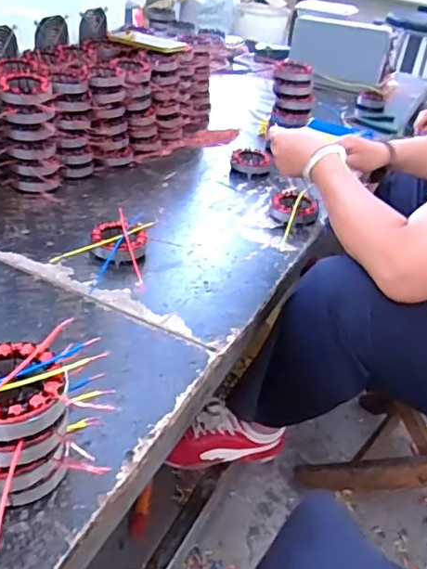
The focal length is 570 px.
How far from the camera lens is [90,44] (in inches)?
47.94

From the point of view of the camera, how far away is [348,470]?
1.139m

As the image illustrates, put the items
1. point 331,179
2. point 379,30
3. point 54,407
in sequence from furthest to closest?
1. point 379,30
2. point 331,179
3. point 54,407

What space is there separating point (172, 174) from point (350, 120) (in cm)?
63.3

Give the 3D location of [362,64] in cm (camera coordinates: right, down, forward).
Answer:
(43.8, -64.7, 168.2)

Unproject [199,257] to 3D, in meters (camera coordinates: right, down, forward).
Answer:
(-0.022, -0.042, 0.888)

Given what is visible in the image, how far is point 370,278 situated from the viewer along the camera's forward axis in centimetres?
77.3

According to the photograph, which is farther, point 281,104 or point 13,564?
point 281,104

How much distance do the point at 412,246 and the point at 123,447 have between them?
0.427 metres

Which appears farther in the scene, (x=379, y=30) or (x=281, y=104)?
(x=379, y=30)

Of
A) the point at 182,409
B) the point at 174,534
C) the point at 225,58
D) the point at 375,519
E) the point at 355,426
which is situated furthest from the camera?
the point at 225,58

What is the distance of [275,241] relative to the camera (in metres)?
0.951

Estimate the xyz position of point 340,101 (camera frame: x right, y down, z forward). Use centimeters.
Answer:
(36.5, -52.7, 164.9)

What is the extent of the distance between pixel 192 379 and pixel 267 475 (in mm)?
659

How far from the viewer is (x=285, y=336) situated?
821 millimetres

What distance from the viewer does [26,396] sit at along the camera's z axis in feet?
1.415

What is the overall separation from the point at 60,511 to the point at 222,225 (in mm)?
591

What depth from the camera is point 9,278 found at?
774mm

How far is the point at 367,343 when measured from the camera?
76.3 centimetres

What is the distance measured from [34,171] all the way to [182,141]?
43.2cm

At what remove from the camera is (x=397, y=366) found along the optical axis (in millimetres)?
817

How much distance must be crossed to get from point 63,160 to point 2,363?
601 millimetres

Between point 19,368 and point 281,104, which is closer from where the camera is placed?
point 19,368
